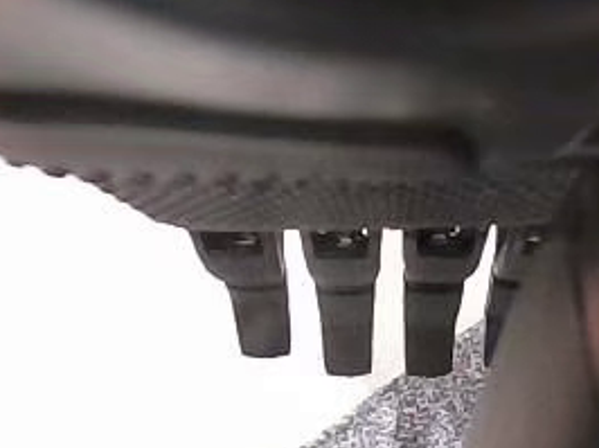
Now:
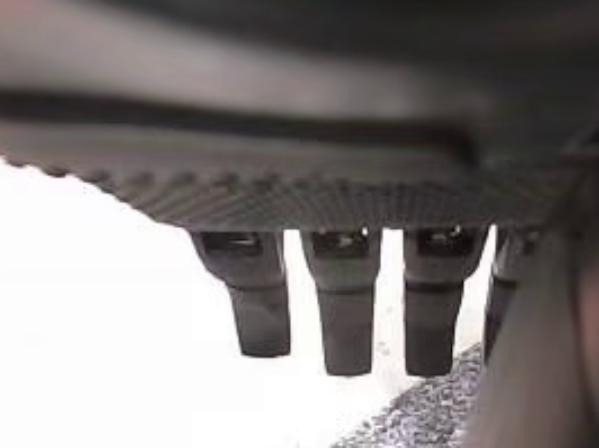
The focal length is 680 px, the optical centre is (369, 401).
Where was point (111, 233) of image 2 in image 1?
[56, 232]
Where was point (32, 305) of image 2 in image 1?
out of view
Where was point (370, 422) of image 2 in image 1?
[331, 430]
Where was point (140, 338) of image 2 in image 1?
[89, 344]
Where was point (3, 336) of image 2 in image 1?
out of view
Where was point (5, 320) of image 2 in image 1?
out of view
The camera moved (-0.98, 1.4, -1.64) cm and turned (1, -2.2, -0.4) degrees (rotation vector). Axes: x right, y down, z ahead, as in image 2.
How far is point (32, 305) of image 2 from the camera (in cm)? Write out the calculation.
Same point in image 1: out of view, so can't triangulate
Depth by eye ≈ 53.0 cm
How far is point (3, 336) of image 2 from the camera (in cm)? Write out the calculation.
Same point in image 1: out of view, so can't triangulate
Depth by eye ≈ 52.8 cm
